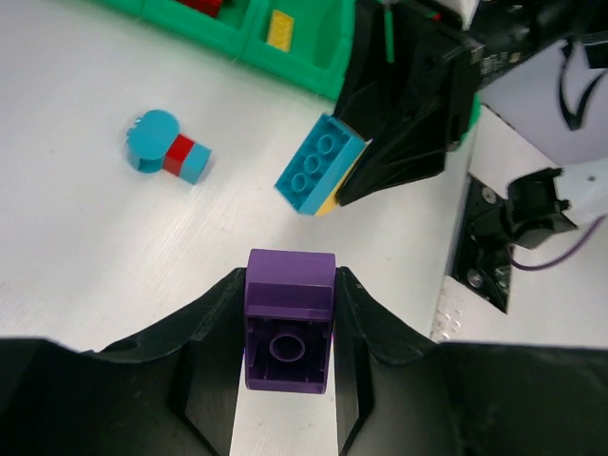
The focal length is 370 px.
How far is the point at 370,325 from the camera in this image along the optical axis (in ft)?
0.290

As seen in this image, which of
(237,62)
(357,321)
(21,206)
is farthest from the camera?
(237,62)

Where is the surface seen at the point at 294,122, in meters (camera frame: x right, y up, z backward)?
(-0.007, 0.150, -0.501)

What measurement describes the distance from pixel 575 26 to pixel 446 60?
0.126 metres

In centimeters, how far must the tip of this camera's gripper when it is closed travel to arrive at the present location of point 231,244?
26.6

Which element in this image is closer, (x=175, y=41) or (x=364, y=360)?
(x=364, y=360)

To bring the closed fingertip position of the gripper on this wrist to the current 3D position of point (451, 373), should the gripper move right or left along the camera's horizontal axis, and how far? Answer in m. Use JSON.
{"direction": "right", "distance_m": 0.020}

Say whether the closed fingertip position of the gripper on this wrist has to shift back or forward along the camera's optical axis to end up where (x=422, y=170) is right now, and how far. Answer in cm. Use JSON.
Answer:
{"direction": "forward", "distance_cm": 11.9}

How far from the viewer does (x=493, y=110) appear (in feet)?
2.408

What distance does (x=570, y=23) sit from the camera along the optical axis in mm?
238

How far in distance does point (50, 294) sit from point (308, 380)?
0.286 metres

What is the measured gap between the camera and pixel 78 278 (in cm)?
33.3

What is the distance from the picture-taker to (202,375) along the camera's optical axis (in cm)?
7.8

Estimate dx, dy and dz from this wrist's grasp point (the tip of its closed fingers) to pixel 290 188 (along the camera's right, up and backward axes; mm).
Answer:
(-2, 49, -113)

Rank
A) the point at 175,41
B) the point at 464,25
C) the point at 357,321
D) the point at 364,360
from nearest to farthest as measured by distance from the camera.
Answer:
the point at 364,360, the point at 357,321, the point at 464,25, the point at 175,41

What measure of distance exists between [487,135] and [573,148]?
201 millimetres

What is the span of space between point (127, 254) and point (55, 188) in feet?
0.297

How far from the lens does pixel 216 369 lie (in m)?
0.091

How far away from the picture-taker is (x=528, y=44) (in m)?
0.233

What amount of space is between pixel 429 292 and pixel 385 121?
296mm

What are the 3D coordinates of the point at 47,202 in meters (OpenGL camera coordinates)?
(-0.235, 0.029, -0.342)

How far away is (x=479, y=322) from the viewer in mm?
530

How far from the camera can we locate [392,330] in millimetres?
85

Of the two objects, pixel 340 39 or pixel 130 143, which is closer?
pixel 130 143

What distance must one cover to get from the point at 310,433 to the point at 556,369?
39.5cm

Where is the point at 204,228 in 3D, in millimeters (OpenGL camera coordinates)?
(-103, 6, -399)

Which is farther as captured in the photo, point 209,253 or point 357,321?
point 209,253
